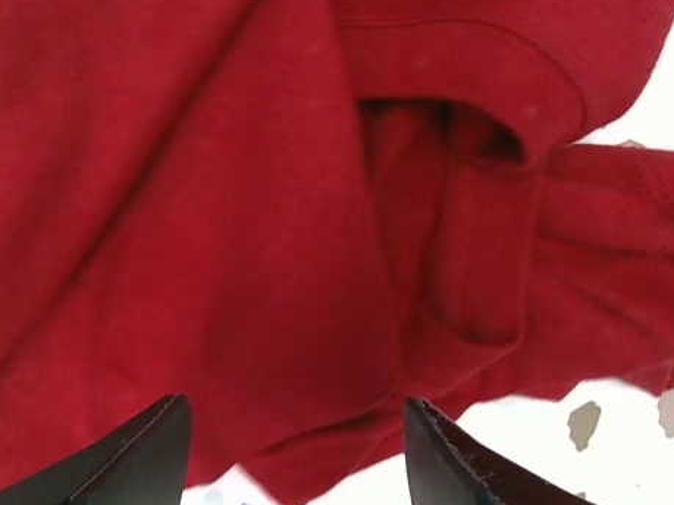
how much further forward from fingertips to the red cloth at column 129, row 194
Roughly is fine. Approximately 0.05 metres.
How far left/right must the TCP travel to sit in line with the red cloth at column 129, row 194? Roughly is fine. 0.05 metres to the left.
